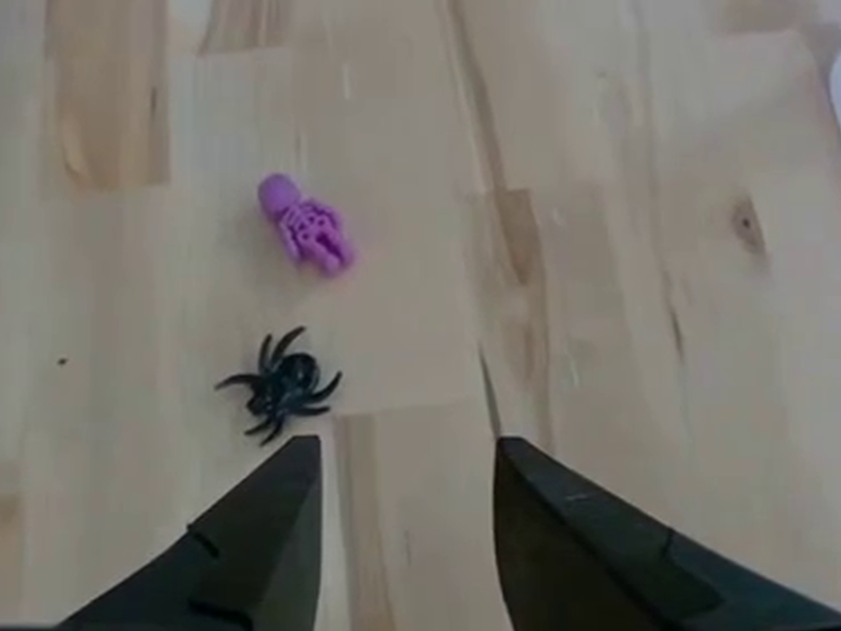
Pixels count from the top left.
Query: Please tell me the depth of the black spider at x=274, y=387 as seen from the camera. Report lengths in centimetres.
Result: Looks like 20.5 centimetres.
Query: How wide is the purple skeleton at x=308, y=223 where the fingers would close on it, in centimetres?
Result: Somewhere near 1.8 centimetres.
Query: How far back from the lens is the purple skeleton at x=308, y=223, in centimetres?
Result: 21.1 centimetres from the camera.
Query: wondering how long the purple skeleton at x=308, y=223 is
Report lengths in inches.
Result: It measures roughly 1.4 inches.
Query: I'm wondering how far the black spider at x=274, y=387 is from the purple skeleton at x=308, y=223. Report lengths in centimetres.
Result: Roughly 4.8 centimetres in a straight line.
